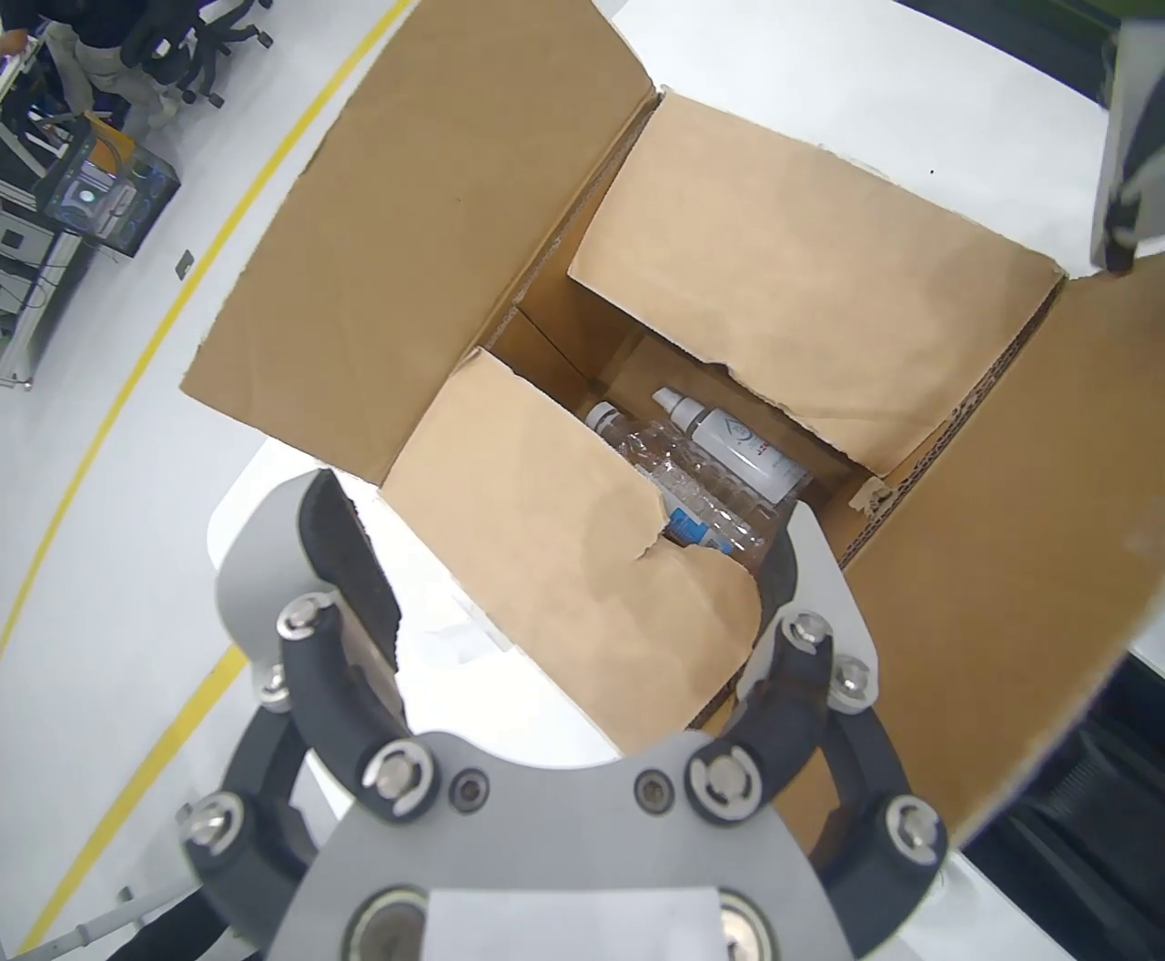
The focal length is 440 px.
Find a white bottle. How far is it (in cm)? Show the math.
Location: (766, 465)
Endpoints: (660, 389), (795, 490)
Apparent size = √((795 − 660)² + (490 − 389)²) = 169 px
Real size ≈ 13.6 cm
Depth = focal length × real size ÷ apparent size = 440 × 13.6 ÷ 169 = 35.4 cm
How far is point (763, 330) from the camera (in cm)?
23.1
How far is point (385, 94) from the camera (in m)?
0.203
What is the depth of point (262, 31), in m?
1.893
